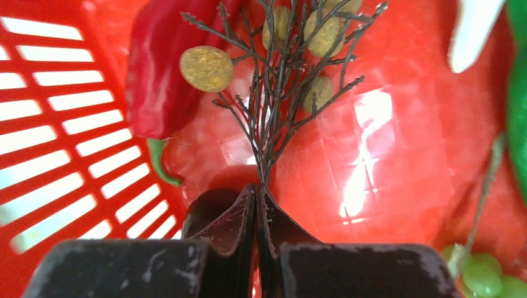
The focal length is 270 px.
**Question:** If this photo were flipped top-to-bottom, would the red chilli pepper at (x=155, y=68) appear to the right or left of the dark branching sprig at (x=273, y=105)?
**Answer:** Left.

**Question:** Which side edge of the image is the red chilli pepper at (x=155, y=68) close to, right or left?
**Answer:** Left.

